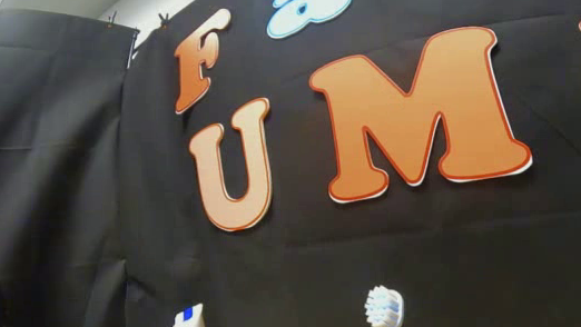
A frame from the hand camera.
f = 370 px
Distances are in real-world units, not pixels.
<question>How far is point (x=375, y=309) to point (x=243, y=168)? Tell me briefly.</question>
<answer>It's about 70.2 centimeters.</answer>
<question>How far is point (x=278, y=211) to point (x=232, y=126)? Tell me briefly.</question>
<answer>It's about 28.2 centimeters.</answer>
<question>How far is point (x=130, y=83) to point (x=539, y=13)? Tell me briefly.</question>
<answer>It's about 119.2 centimeters.</answer>
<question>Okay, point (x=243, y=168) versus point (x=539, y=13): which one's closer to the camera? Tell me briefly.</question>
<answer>Pretty sure it's point (x=539, y=13).</answer>
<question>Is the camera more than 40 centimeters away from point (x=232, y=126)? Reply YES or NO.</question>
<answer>YES.</answer>
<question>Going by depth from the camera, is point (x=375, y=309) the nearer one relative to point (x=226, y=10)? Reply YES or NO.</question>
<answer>YES.</answer>
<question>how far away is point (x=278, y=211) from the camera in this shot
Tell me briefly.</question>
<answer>About 75.4 centimeters.</answer>
